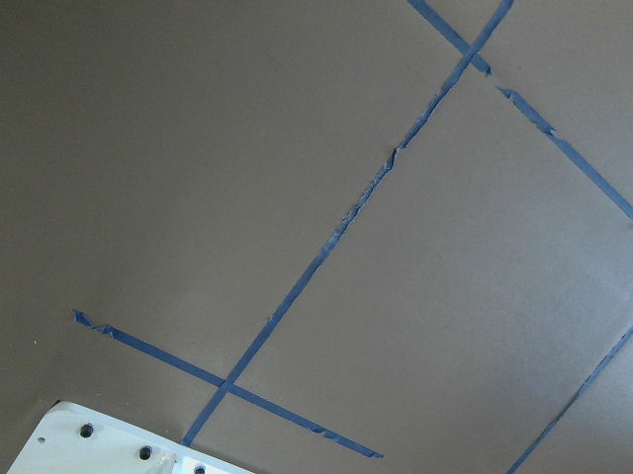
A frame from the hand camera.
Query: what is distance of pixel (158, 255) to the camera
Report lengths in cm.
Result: Somewhere near 40.7 cm.
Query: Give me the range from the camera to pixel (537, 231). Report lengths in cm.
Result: About 48.9 cm.
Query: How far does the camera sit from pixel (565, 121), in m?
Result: Somewhere near 0.458 m.
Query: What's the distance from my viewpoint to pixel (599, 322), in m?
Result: Depth: 0.548 m.
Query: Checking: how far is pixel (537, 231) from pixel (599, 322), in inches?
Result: That's roughly 6.3 in.
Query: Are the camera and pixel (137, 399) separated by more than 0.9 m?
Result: no
